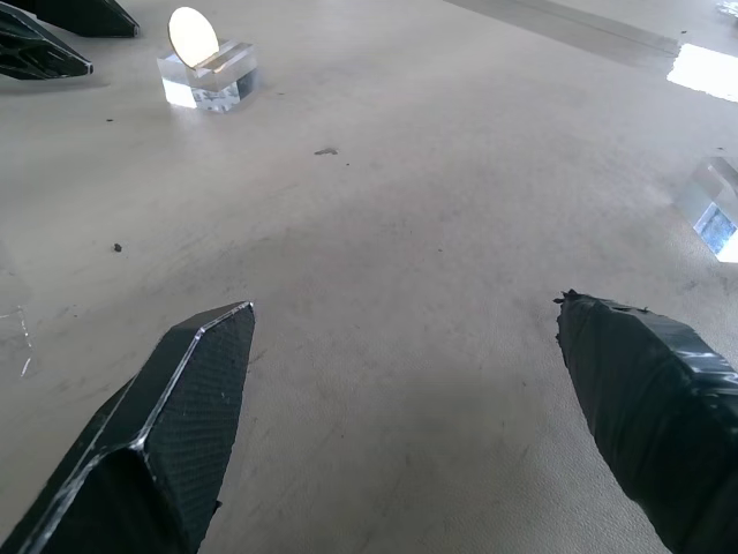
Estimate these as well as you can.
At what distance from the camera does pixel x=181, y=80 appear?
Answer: Approx. 19.9 cm
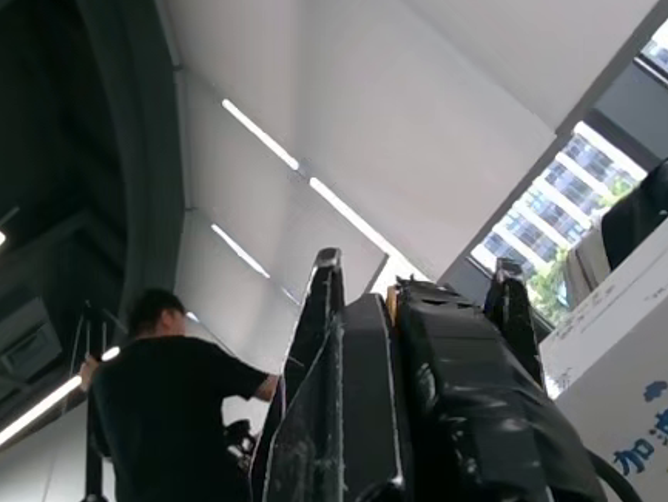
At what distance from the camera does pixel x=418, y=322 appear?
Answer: Approx. 7.5 cm
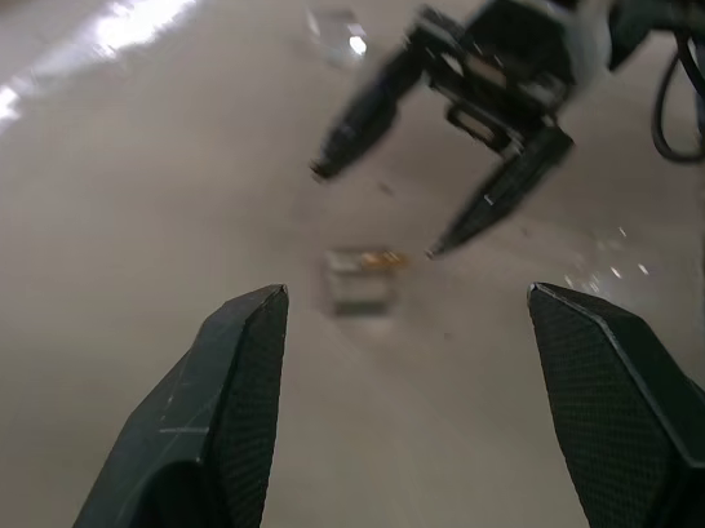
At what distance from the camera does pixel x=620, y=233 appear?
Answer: Approx. 25.1 cm
